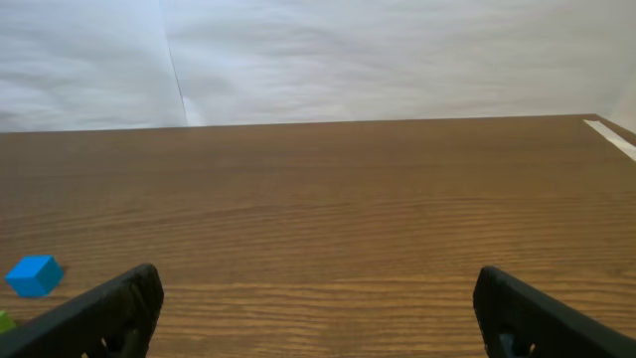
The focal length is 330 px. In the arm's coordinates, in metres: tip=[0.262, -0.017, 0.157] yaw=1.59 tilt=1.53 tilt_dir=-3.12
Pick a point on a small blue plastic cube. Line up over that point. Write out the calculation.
Small blue plastic cube: at (34, 277)
Spot straight below the gripper: below the picture
Gap right in the picture ≈ -0.267 m
Gap up in the picture ≈ 0.136 m
Picture right, in the arm's axes = (cos(yaw), sin(yaw)) = (cos(1.59), sin(1.59)) = (-0.019, 1.000)
Picture up, in the arm's axes = (-sin(yaw), cos(yaw)) = (-1.000, -0.019)
Move = gap right · picture right + gap up · picture up = -0.267 · (-0.019, 1.000) + 0.136 · (-1.000, -0.019) = (-0.131, -0.270) m
New position = tip + move = (0.262, -0.017) + (-0.131, -0.270) = (0.131, -0.287) m
Distance to move = √((-0.131)² + (-0.270)²) = 0.300 m
Already lined up (within 0.02 m)? 0.300 ≥ 0.02, so no
